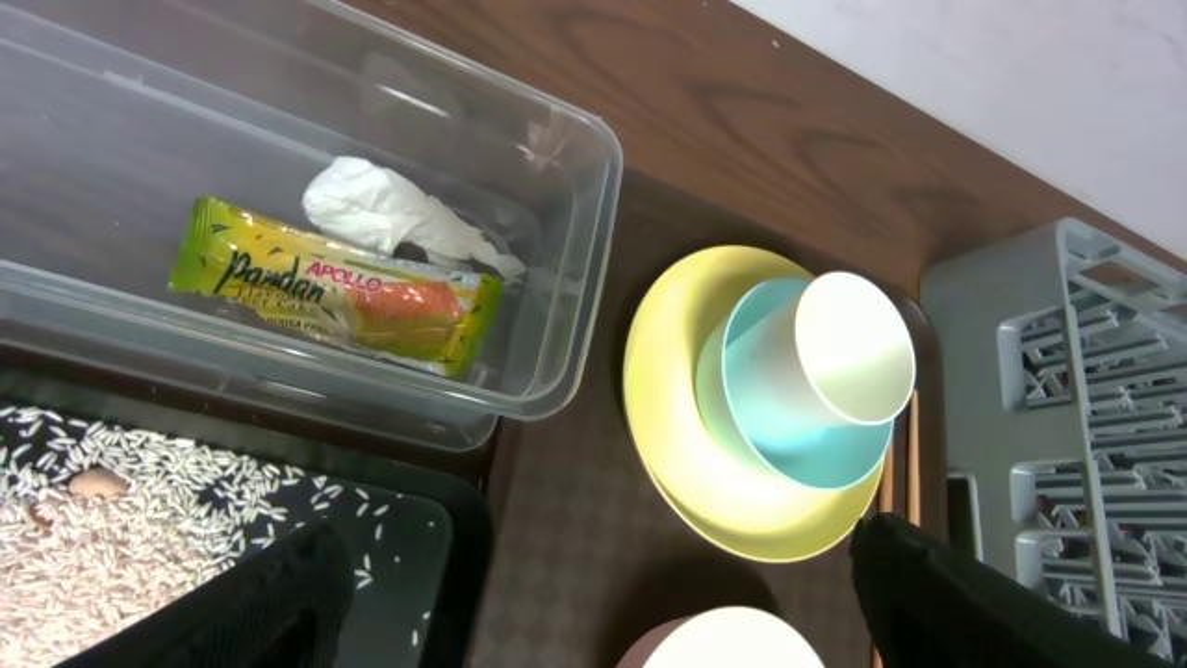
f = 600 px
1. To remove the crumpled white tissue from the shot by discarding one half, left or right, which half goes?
Left
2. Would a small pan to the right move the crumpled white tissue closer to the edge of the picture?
Yes
